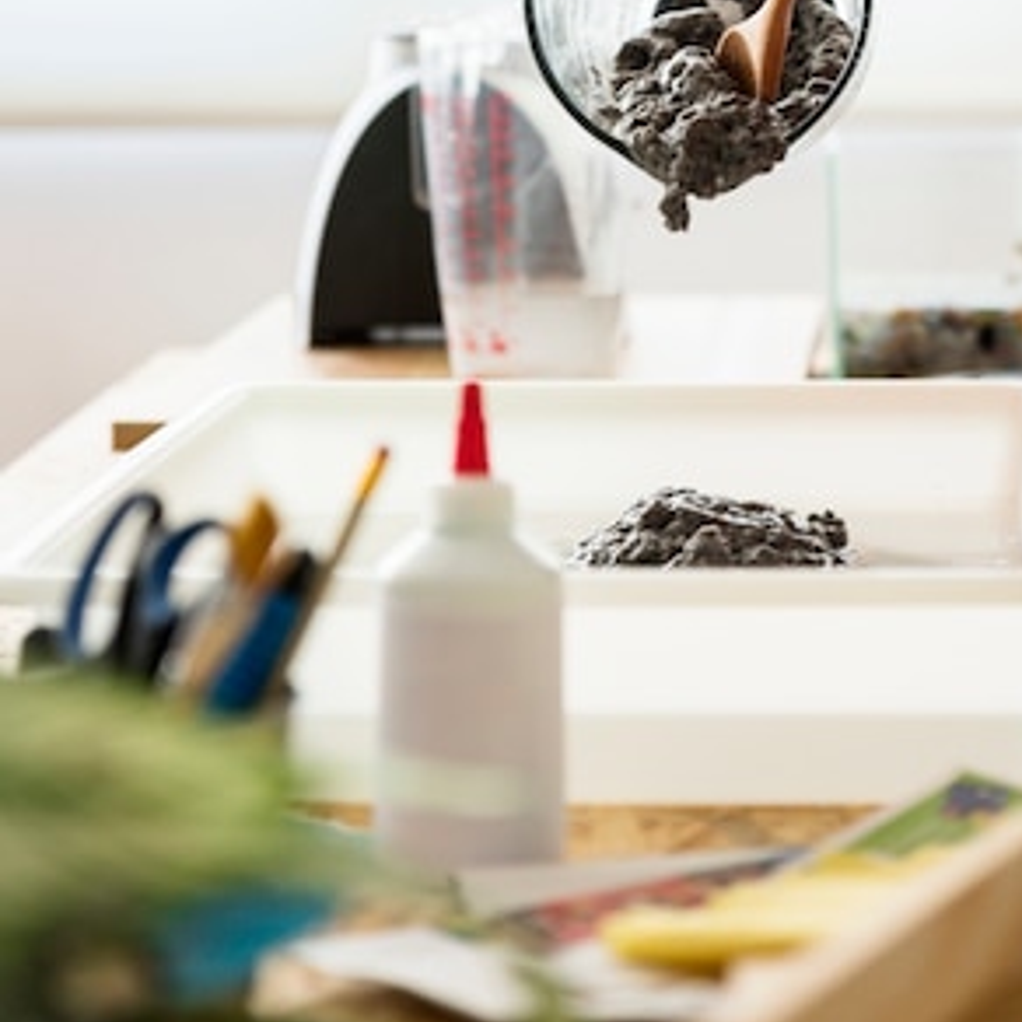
Give the true size of the white glue bottle at (x=470, y=677) along its longest axis.
Answer: around 16 cm
Give me the width of the white glue bottle at (x=470, y=677), please.
Answer: around 6 cm
Which is closer to the camera if you compare the wooden spoon at (x=778, y=1) and the white glue bottle at (x=470, y=677)?
Answer: the white glue bottle
